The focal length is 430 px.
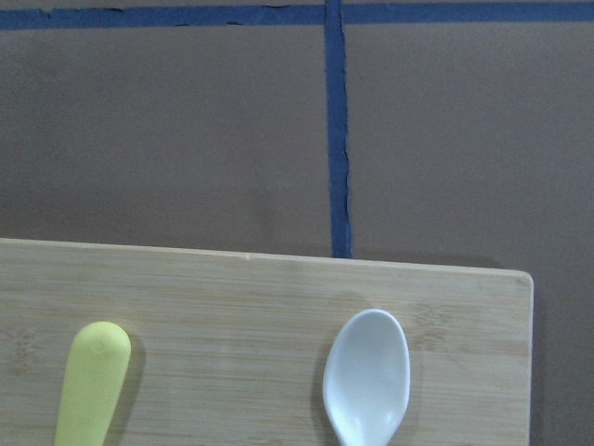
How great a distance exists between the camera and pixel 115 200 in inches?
7.61

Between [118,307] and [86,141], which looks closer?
[118,307]

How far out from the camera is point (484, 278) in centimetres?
17.9

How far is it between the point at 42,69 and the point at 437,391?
0.224m

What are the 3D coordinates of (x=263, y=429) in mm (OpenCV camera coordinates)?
(-14, 81, 172)

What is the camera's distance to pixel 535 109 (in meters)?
0.200

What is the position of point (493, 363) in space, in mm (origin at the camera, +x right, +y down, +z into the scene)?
(80, 56, 176)

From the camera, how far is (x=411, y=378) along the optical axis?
175 millimetres

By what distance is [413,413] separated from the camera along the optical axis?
0.572 feet

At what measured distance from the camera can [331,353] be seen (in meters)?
0.171

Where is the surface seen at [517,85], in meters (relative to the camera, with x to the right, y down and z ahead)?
(0.102, -0.065, 0.200)

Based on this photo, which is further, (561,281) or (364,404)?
(561,281)

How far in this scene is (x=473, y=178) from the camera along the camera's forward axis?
19.7 centimetres

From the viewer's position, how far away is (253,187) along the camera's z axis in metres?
0.195

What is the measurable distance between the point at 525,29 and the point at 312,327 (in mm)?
170

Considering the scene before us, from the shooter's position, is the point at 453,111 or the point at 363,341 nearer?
the point at 363,341

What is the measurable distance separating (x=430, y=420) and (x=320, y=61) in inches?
6.39

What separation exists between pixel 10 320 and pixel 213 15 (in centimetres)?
15.8

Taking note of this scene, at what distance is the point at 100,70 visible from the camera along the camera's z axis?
198 mm

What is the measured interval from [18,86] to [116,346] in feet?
0.419
